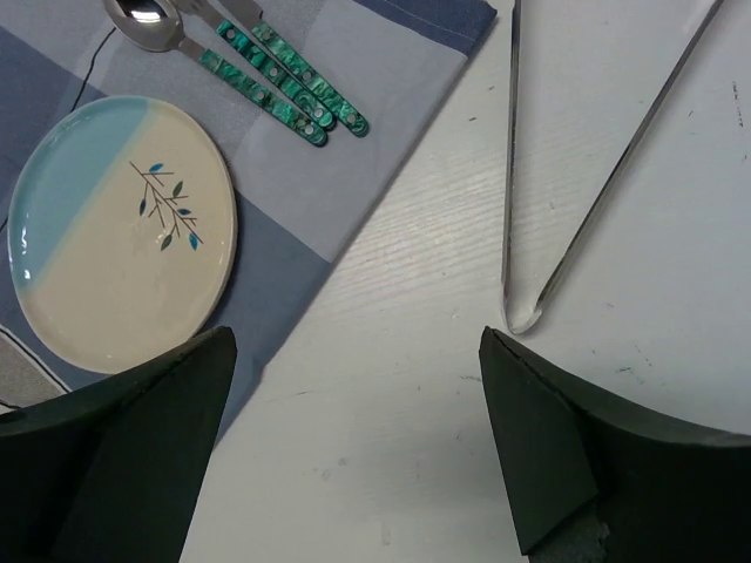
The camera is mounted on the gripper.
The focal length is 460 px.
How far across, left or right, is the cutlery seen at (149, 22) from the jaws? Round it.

Left: 17 cm

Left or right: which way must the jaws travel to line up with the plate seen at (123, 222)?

Left

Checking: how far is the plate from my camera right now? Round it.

35 cm

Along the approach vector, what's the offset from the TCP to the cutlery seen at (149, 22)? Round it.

29 cm

